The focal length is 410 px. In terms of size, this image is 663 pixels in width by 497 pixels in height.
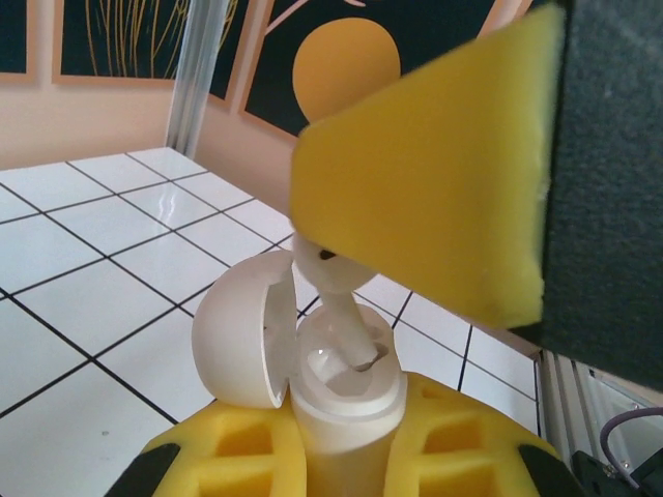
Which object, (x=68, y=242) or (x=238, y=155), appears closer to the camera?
(x=68, y=242)

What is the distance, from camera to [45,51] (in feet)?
1.600

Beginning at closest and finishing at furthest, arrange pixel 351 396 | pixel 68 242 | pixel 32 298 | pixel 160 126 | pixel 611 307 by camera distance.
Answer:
pixel 611 307
pixel 351 396
pixel 32 298
pixel 68 242
pixel 160 126

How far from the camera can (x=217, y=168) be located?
772mm

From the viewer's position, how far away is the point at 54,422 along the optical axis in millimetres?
283

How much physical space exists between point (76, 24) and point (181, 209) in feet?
0.846

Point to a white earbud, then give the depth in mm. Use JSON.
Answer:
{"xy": [334, 271], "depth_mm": 73}

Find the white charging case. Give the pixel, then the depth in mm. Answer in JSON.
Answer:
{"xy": [347, 398], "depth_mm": 66}

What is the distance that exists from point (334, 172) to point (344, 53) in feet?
2.075

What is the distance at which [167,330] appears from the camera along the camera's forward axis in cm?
38.8

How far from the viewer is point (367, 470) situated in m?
0.068

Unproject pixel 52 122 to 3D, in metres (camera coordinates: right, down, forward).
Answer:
(-0.369, -0.171, 0.540)

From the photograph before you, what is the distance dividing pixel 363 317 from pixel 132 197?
1.802 ft

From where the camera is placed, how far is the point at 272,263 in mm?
82

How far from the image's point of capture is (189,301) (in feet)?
1.412

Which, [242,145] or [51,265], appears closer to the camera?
[51,265]

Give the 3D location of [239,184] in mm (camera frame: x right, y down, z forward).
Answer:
(-167, -123, 763)

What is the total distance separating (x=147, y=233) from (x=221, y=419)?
482 millimetres

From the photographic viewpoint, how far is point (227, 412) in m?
0.069
